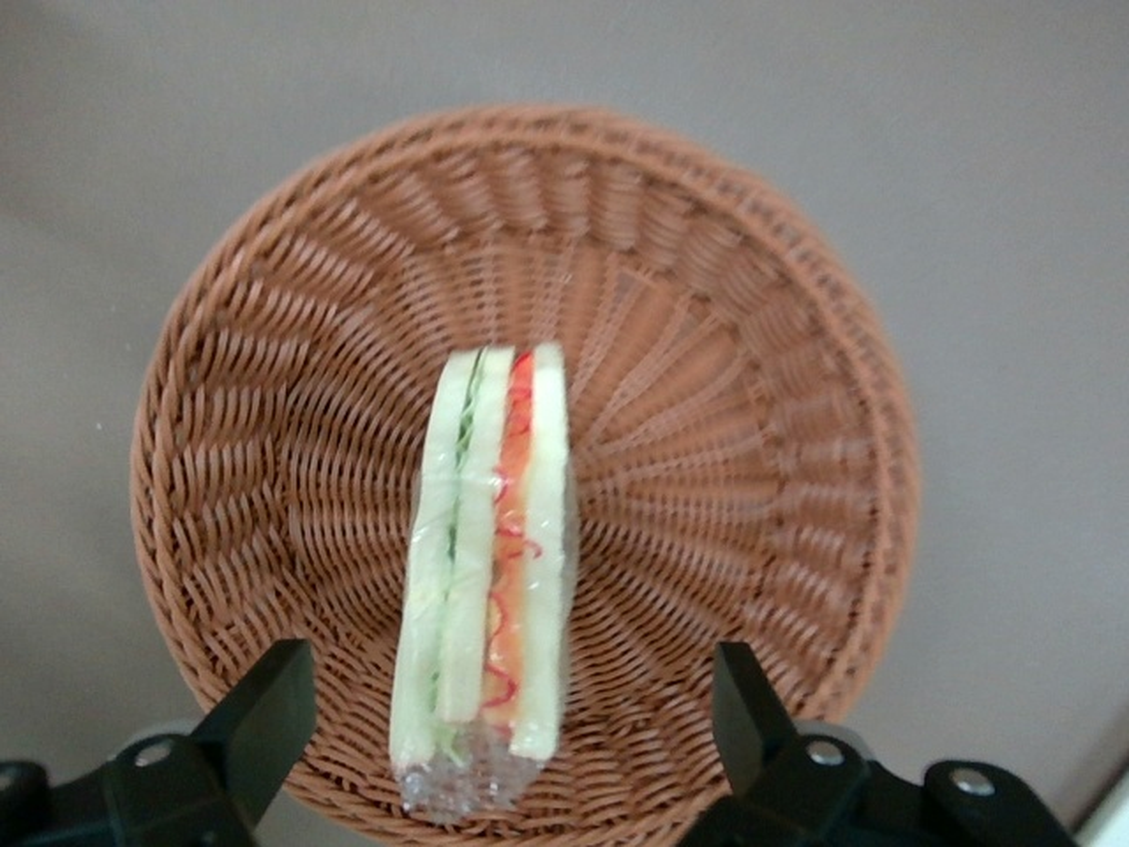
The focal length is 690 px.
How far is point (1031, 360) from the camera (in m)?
0.30
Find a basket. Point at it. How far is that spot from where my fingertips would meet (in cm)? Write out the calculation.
Where the fingertips would meet: at (518, 651), depth ≈ 16.3 cm
Basket: at (777, 440), depth ≈ 28.8 cm
Ahead = object depth - fingertip depth = 28.8 - 16.3 = 12.5 cm
Right of the fingertips ≈ 10.0 cm
Down from the fingertips ≈ -4.9 cm
Distance = sqrt(ahead^2 + right^2 + down^2) = sqrt(12.5^2 + 10.0^2 + (-4.9)^2) = 16.7 cm
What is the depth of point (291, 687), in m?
0.14
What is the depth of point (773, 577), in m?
0.29
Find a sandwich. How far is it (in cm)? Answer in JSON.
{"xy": [494, 567], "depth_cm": 21.0}
